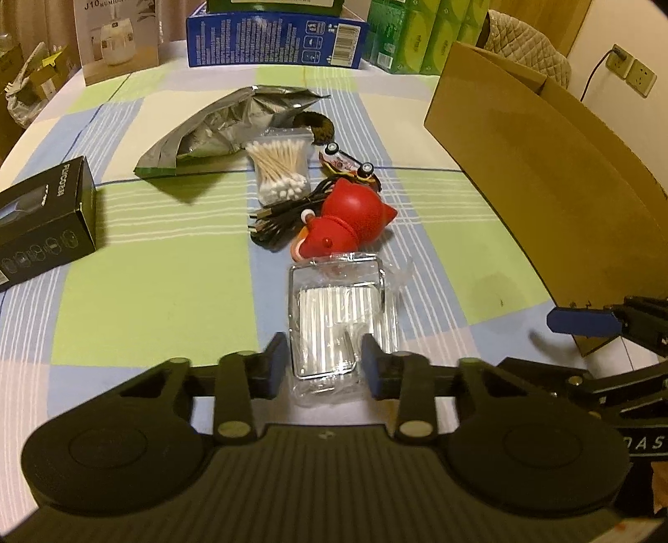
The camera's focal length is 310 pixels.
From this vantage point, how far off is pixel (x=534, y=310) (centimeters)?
22.1 cm.

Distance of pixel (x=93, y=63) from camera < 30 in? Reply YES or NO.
YES.

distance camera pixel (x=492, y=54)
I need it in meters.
0.277 m.

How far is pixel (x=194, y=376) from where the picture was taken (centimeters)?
8.8 cm.

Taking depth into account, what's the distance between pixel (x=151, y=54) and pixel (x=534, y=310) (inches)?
23.5 in.

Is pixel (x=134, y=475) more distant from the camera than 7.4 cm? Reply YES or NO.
NO.

